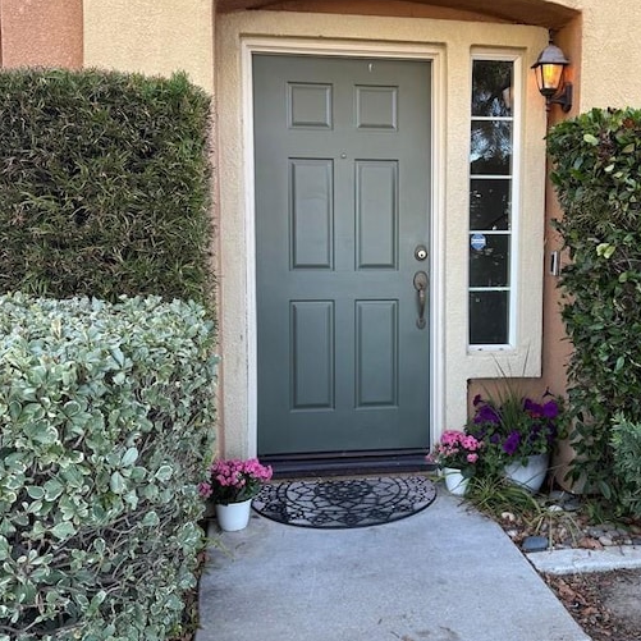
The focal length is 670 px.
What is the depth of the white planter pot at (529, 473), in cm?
362.7
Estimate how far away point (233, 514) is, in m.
3.16
